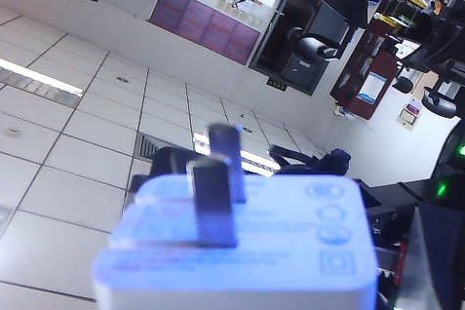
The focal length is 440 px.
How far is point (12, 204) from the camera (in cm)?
251.2
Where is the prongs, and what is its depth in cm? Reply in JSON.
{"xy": [212, 195], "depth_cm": 7.8}
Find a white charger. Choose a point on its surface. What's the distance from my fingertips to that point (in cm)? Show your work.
Where the fingertips would meet: at (253, 283), depth: about 9.6 cm
White charger: at (241, 269), depth: about 7.3 cm
Ahead = object depth - fingertip depth = 7.3 - 9.6 = -2.3 cm
Right of the fingertips: about 0.0 cm
Down from the fingertips: about -1.1 cm
Total distance = sqrt(ahead^2 + right^2 + down^2) = sqrt((-2.3)^2 + 0.0^2 + (-1.1)^2) = 2.5 cm
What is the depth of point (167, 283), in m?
0.07
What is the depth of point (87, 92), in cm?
444.1
